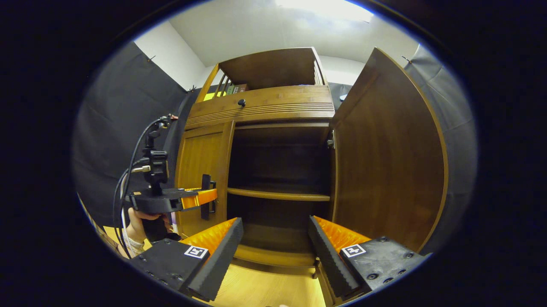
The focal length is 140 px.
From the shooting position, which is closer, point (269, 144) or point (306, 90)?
point (306, 90)

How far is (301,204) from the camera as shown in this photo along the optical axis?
0.664m

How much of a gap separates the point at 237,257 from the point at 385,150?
1.876ft

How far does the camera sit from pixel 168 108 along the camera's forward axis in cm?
85.9

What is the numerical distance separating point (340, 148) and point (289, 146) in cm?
45.1

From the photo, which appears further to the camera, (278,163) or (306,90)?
(278,163)

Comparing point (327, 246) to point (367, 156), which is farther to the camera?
point (367, 156)

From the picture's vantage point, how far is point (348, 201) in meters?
0.211

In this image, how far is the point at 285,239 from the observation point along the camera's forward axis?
558 mm

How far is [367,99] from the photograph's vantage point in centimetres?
14.9

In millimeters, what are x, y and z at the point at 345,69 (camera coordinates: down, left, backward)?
(-1379, -982, -1347)

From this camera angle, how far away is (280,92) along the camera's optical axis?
40.3 cm

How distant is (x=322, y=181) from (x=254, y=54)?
34.72 inches

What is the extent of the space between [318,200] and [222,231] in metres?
0.259

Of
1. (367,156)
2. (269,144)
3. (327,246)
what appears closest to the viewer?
(327,246)

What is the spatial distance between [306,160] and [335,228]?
0.601 m

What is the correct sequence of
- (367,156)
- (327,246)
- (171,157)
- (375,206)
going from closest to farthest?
(327,246)
(375,206)
(367,156)
(171,157)

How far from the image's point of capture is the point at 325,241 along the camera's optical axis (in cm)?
8.5

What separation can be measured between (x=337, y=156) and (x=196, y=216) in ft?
1.432

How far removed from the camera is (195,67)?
1.447 metres

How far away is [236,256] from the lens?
377 millimetres

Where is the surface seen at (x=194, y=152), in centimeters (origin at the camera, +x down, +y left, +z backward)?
(-1.9, 27.0, -40.7)

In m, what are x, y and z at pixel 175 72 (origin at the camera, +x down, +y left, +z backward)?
(-1.279, 1.323, -1.118)
